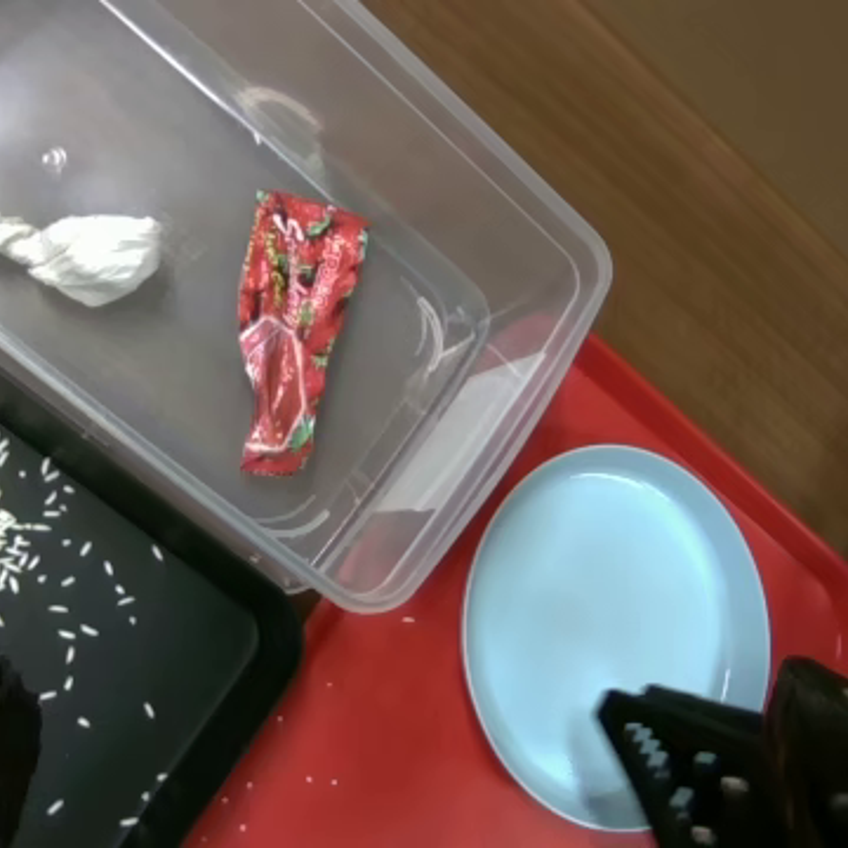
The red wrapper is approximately 4 cm in width.
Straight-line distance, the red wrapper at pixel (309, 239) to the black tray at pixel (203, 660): 20 cm.
